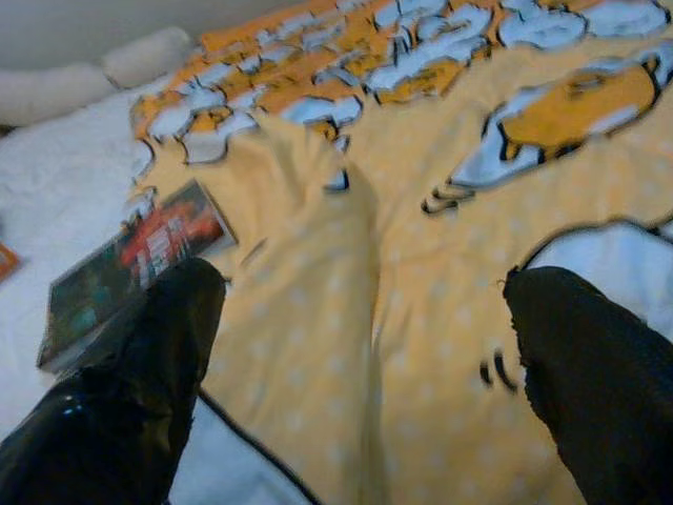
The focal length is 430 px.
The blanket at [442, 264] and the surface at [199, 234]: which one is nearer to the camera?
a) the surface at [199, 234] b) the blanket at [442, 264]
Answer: b) the blanket at [442, 264]
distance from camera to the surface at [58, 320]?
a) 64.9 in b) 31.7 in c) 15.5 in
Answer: c) 15.5 in
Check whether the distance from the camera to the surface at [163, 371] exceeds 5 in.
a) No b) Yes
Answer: a) No
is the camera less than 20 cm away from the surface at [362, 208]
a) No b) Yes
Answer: a) No
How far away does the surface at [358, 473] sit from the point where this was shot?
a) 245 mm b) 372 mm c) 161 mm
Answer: a) 245 mm
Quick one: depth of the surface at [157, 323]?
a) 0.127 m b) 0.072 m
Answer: b) 0.072 m
